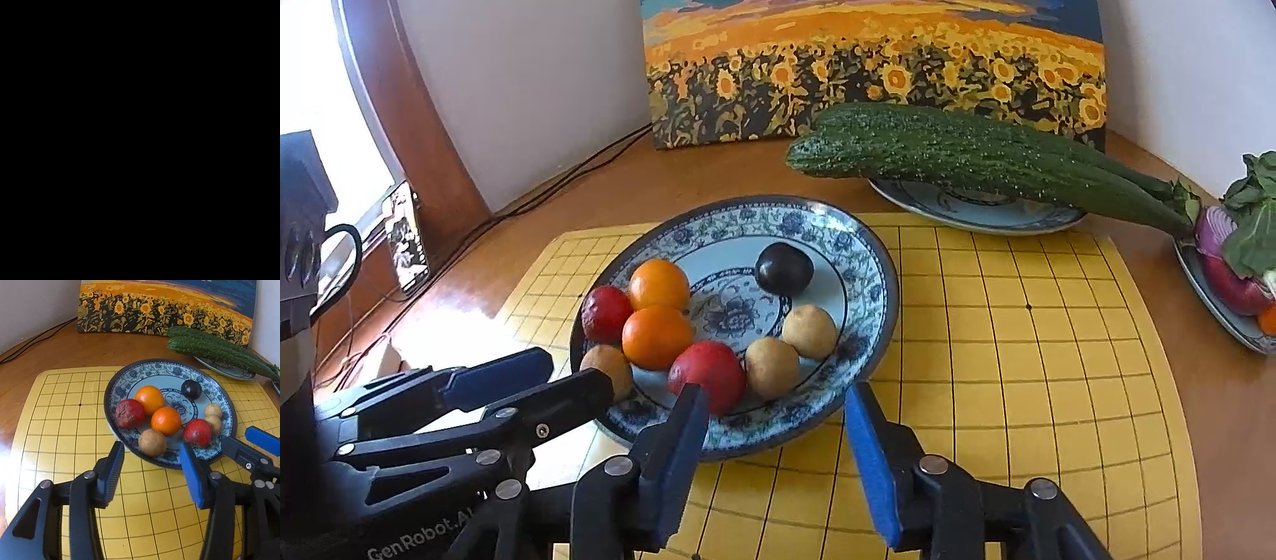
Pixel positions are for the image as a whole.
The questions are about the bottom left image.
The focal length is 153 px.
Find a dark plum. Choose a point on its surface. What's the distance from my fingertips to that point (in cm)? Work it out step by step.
Where the fingertips would meet: at (150, 445), depth ≈ 13.1 cm
Dark plum: at (191, 389), depth ≈ 19.8 cm
Ahead = object depth - fingertip depth = 19.8 - 13.1 = 6.7 cm
Right of the fingertips ≈ 5.4 cm
Down from the fingertips ≈ -5.7 cm
Distance = sqrt(ahead^2 + right^2 + down^2) = sqrt(6.7^2 + 5.4^2 + (-5.7)^2) = 10.3 cm
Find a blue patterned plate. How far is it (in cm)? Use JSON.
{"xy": [133, 383], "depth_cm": 21.1}
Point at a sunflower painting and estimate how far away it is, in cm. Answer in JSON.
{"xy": [167, 286], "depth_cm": 28.2}
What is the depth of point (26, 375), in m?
0.208
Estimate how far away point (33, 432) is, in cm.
14.5
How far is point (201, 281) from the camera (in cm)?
27.6
